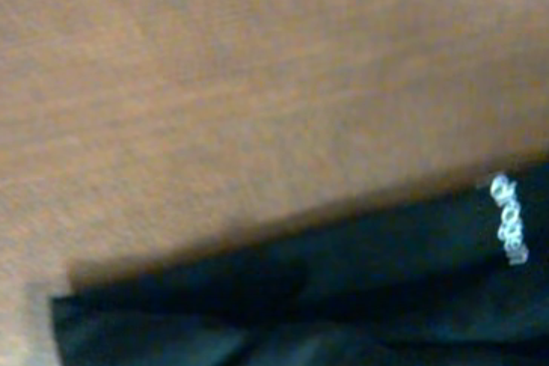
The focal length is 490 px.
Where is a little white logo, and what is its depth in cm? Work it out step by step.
Location: (502, 186)
Edges: (500, 175), (517, 264)
Span in the image = √((517 − 500)² + (264 − 175)²) = 91 px
True span ≈ 4.6 cm
Distance from the camera = focal length × true span ÷ span in the image = 490 × 4.6 ÷ 91 = 24.8 cm
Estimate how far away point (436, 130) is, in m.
0.247
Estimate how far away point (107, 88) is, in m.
0.230
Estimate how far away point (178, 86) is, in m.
0.233
